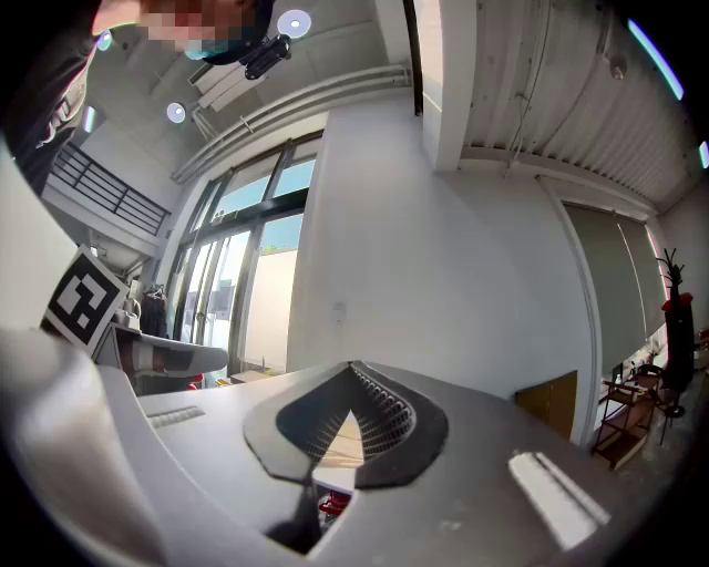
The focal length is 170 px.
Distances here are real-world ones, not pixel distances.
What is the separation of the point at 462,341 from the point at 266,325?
163.5 cm

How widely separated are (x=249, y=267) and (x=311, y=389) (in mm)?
2100

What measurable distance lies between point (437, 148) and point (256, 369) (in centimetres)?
249.7

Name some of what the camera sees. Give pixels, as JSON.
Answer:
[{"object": "pants", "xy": [338, 437]}]

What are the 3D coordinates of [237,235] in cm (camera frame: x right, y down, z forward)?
(-164.4, -64.2, 206.4)

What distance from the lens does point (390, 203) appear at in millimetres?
1210

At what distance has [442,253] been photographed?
39.55 inches

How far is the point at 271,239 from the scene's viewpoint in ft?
6.12

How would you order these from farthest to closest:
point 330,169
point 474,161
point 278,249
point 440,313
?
point 278,249 > point 330,169 > point 474,161 > point 440,313

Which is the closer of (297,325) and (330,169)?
(297,325)

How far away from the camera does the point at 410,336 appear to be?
91.3 cm

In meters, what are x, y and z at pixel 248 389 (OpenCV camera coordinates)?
(-0.051, 0.054, 0.066)

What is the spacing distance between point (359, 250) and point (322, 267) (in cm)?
28.8

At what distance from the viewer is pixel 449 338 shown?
2.787 feet

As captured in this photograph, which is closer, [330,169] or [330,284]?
[330,284]

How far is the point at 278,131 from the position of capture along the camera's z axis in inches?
94.72

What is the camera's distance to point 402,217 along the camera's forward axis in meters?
1.15

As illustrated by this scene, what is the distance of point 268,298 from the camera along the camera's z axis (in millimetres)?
1603
